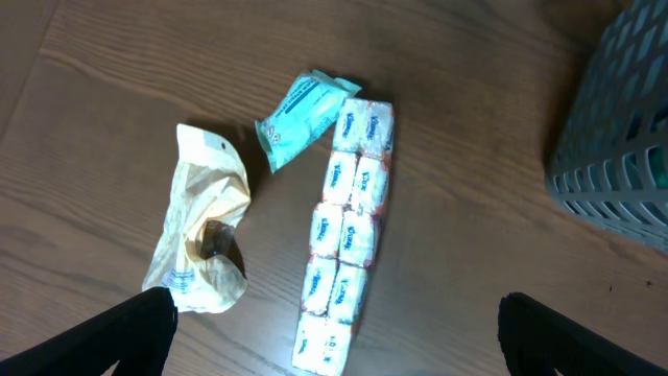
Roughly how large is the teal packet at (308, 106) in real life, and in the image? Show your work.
Physical span ~ 11.5 cm
Endpoints: (266, 152), (337, 77)
Span in pixels = sqrt((337 - 266)**2 + (152 - 77)**2) = 103 px
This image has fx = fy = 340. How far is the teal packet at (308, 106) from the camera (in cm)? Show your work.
Depth = focal length * physical span / span in pixels = 340 * 11.5 / 103 = 38.0 cm
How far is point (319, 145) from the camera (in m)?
0.410
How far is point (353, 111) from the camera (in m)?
0.335
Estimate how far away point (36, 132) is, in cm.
45.2
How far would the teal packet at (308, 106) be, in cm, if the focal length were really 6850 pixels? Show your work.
Depth = focal length * physical span / span in pixels = 6850 * 11.5 / 103 = 764.8 cm
